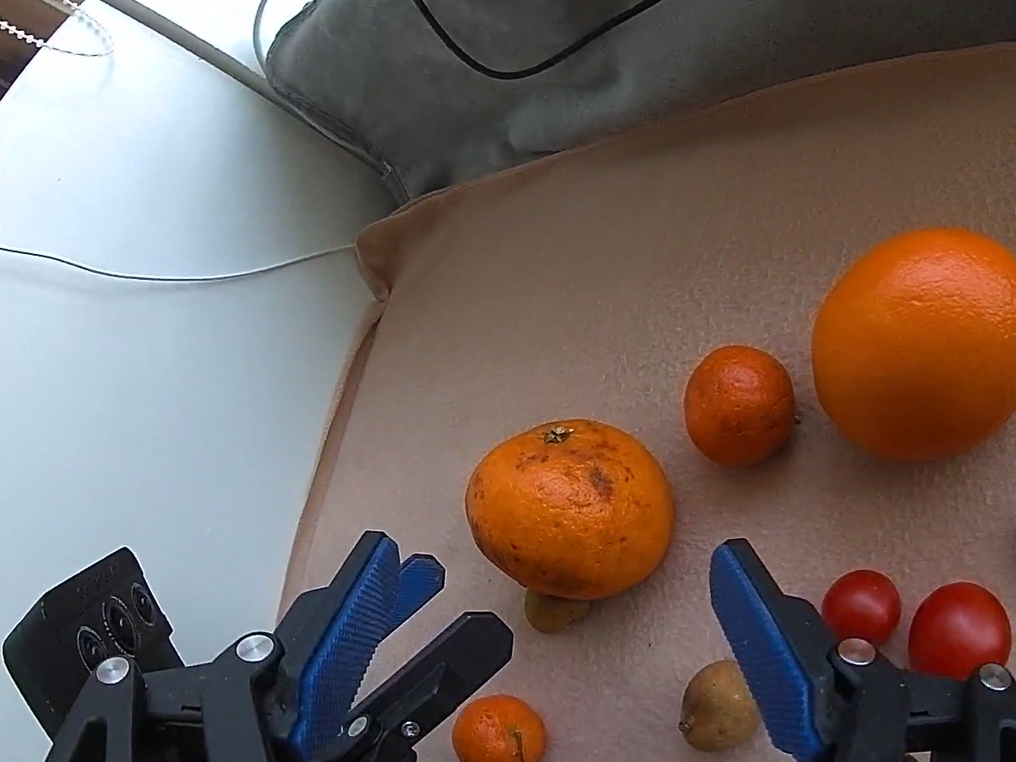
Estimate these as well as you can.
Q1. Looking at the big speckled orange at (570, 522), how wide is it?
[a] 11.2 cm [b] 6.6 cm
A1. b

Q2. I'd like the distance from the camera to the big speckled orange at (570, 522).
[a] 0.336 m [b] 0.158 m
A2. b

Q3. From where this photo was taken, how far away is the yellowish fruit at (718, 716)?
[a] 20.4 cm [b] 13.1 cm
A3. b

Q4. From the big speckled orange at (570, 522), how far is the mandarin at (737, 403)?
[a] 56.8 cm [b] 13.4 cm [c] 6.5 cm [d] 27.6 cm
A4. c

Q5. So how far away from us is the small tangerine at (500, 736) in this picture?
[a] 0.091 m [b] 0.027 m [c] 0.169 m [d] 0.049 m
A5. c

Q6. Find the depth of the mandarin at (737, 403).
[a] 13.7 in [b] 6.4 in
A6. b

